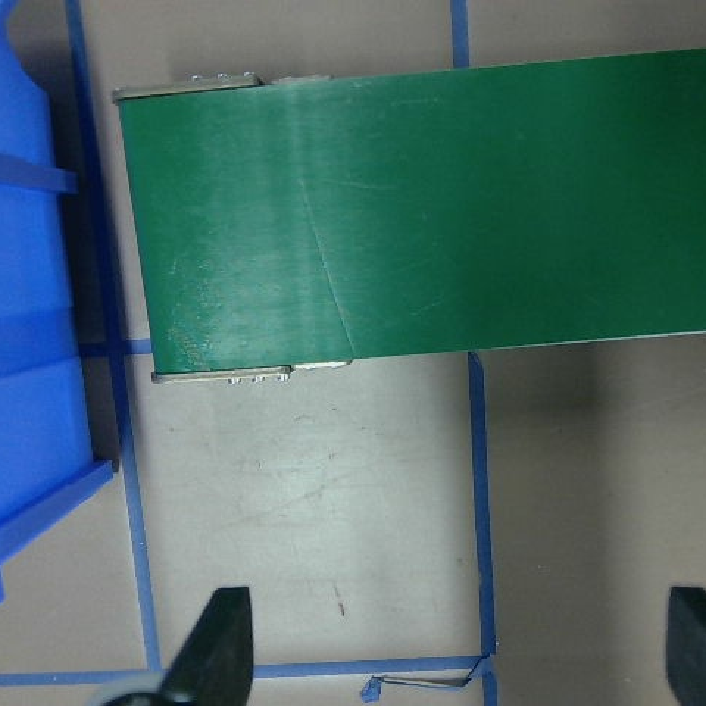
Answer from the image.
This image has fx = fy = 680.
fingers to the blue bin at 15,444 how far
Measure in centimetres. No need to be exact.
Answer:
32 centimetres, roughly.
